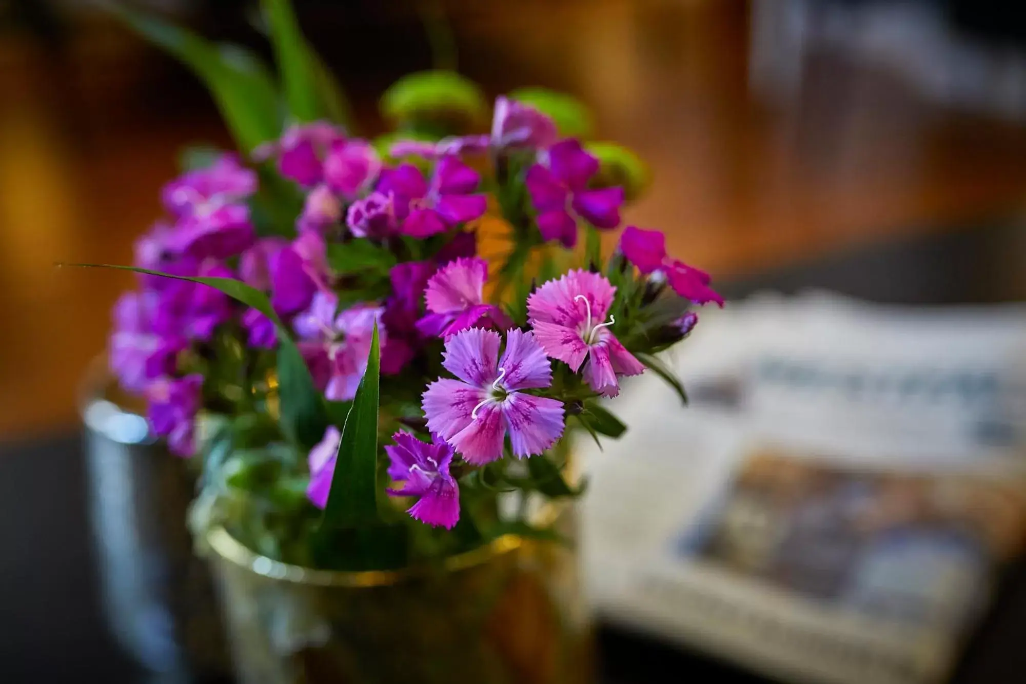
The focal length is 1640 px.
Please determine whether the magenta flower at x=493, y=396 is closer to the camera than the glass vase at x=407, y=618.

yes

Work out how far the flower petal at x=531, y=422 is from the camera's viewpoint. Use a full sentence.

The depth at the flower petal at x=531, y=422 is 29.6 cm.

For the green foliage at x=358, y=455 and the vase rim at x=348, y=576, whose distance to the camera is larger? Use a full sentence.

Between the green foliage at x=358, y=455 and the vase rim at x=348, y=576, the greater distance from the camera belongs to the vase rim.

Can you tell if the green leaf at x=289, y=360 is closer to the camera than the spot at pixel x=132, y=464?

yes

What distance separates the spot at pixel x=153, y=552 from the camera? Use a full sentence.

The spot at pixel x=153, y=552 is at a depth of 49.0 cm.

Could you work out the distance between the flower petal at x=531, y=422 and the green leaf at x=289, y=360? Use a full sentence.

The real-world distance between the flower petal at x=531, y=422 and the green leaf at x=289, y=360 is approximately 7.0 cm.

